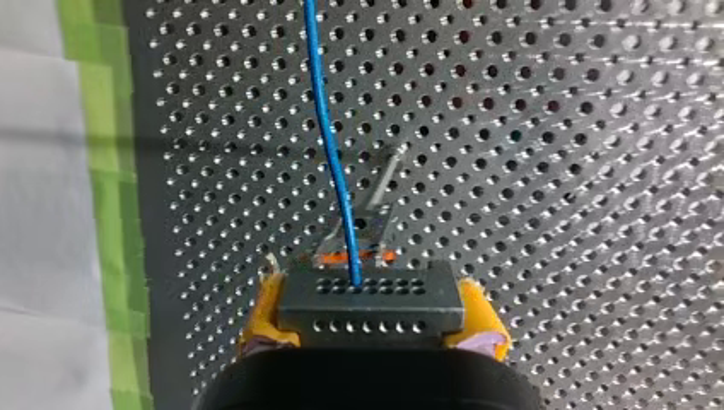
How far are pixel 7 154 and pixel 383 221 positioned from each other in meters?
0.357

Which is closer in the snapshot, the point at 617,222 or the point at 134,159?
the point at 617,222

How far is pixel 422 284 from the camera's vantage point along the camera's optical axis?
11.9cm

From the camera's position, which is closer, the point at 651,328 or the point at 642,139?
the point at 642,139

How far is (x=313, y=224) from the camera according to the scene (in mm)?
389

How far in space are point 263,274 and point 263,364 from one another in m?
0.337

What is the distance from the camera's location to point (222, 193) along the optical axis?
392mm

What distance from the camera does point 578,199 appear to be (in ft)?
1.136

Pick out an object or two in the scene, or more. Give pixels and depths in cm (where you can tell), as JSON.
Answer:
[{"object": "grey connector", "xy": [367, 289], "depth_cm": 11.7}, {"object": "clip", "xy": [376, 219], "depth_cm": 24.3}, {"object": "blue cable", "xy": [330, 146]}]

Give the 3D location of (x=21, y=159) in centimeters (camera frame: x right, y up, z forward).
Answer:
(-28.0, 4.9, 42.1)

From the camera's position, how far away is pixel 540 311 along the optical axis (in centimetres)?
38.2

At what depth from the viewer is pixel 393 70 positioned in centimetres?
34.0

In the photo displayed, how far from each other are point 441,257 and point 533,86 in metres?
0.134

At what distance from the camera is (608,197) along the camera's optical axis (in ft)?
1.122

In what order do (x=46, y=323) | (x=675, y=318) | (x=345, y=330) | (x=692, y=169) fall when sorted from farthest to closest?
1. (x=46, y=323)
2. (x=675, y=318)
3. (x=692, y=169)
4. (x=345, y=330)

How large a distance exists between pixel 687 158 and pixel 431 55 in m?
0.173

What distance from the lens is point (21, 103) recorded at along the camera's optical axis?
400 mm

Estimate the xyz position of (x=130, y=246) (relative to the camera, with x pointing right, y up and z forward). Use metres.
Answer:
(-0.193, -0.023, 0.427)
